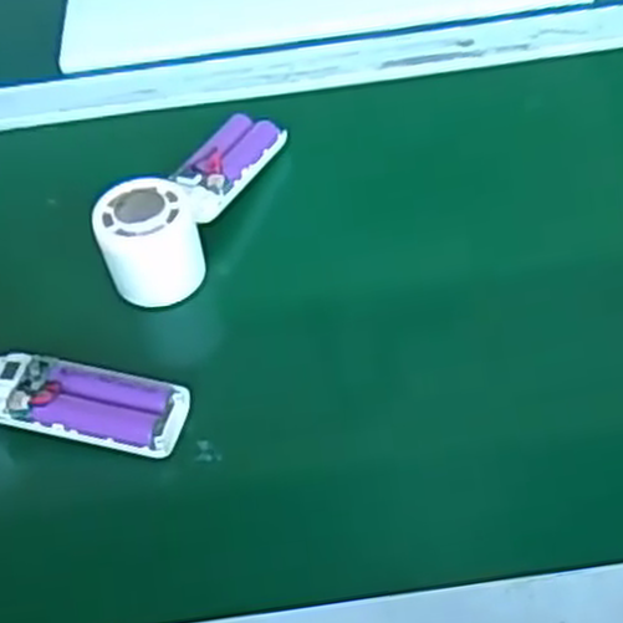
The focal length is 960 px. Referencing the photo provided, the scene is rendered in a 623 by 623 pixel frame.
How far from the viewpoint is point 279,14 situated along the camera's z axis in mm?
953

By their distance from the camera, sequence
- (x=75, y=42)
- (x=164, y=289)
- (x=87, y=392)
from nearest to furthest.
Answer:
(x=87, y=392) < (x=164, y=289) < (x=75, y=42)

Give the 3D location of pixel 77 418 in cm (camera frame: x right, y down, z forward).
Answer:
(-12.1, 5.6, 50.2)

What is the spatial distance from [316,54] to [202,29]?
0.26 metres

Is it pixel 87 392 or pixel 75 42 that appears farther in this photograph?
pixel 75 42

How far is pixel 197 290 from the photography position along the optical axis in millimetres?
596

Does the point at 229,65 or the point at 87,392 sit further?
the point at 229,65

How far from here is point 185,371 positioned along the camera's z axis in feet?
2.05

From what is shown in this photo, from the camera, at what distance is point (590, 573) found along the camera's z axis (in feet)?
1.41

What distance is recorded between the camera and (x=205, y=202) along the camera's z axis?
1.936 feet

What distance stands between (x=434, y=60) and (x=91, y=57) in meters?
0.36

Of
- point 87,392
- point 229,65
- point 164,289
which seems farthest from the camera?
point 229,65

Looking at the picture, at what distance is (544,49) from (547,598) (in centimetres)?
43.6

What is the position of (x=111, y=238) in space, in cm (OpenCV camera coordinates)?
(-11.2, -4.1, 55.0)

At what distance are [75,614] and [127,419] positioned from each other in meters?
0.19

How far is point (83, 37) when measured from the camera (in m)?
0.91

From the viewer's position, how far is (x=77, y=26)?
910 millimetres

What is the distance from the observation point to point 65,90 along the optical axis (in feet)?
2.37

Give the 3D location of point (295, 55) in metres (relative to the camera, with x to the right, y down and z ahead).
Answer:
(-0.011, -0.188, 0.724)

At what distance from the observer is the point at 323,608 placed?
433 mm

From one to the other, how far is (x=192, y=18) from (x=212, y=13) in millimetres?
20

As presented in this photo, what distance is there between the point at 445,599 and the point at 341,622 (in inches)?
1.91

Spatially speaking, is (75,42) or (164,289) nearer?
(164,289)
